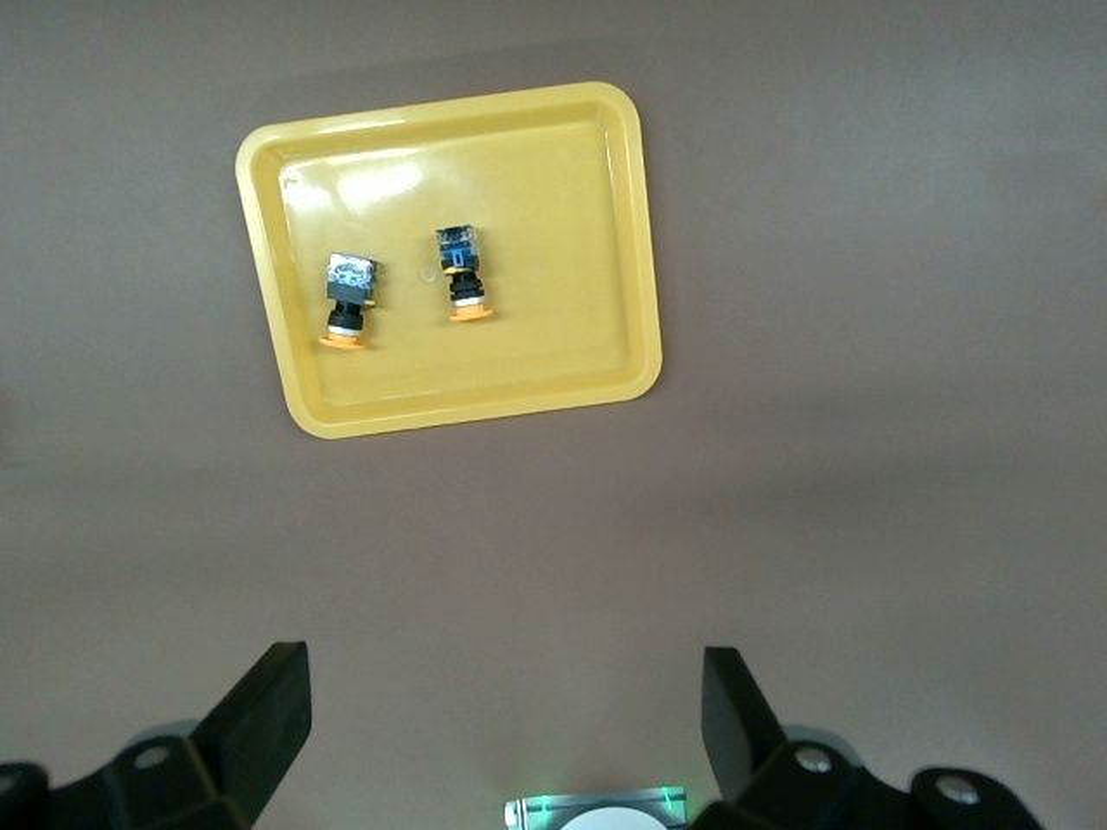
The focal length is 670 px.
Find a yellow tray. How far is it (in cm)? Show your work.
Position in the image: (537, 168)
Endpoints: (262, 286), (650, 235)
Size in pixels = √((650 − 262)² + (286 − 235)²) = 391 px
Real size ≈ 33.6 cm
Depth = focal length × real size ÷ size in pixels = 670 × 33.6 ÷ 391 = 57.6 cm
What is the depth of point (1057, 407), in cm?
63.3
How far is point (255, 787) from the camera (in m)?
0.122
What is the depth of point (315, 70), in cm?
55.7
